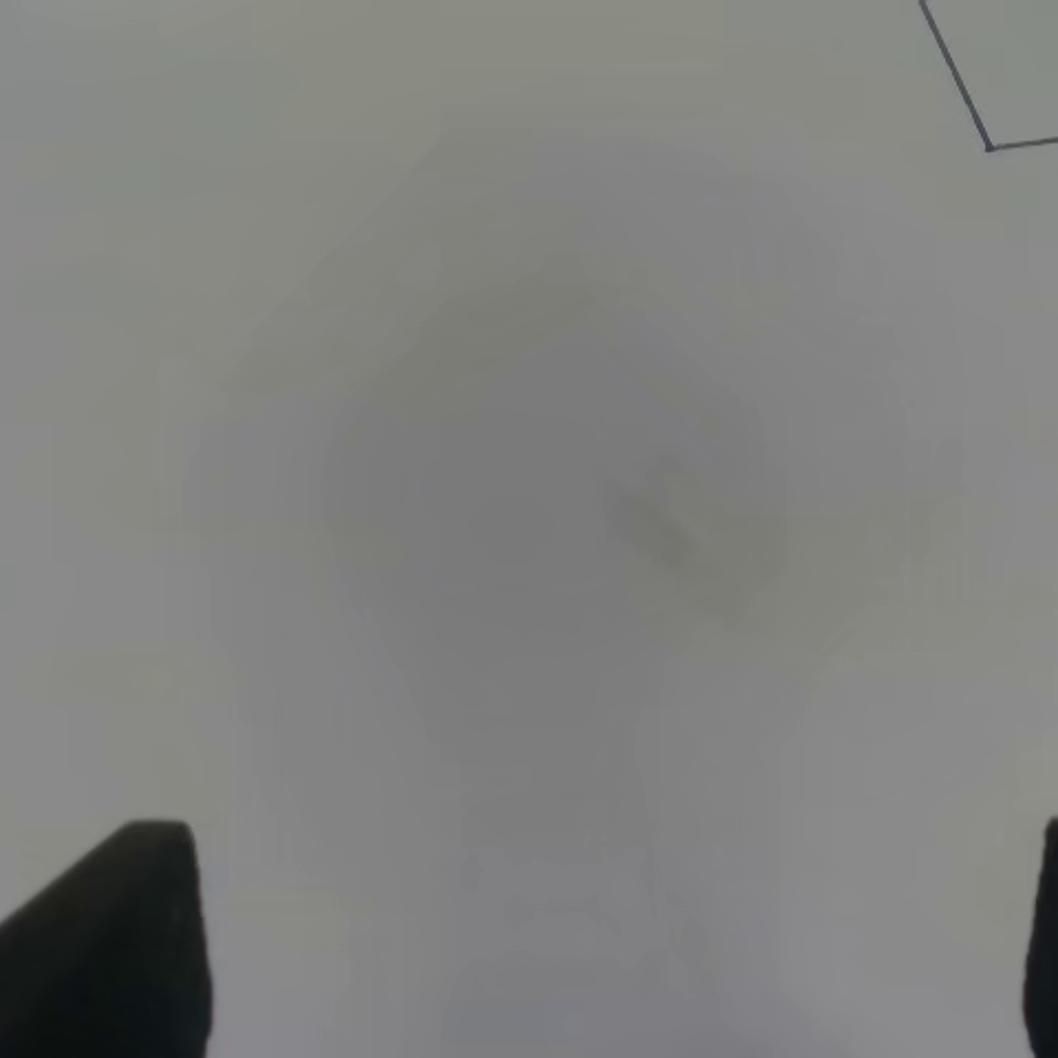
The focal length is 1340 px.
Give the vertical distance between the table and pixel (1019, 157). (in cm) 0.0 cm
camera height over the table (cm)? 34.9 cm
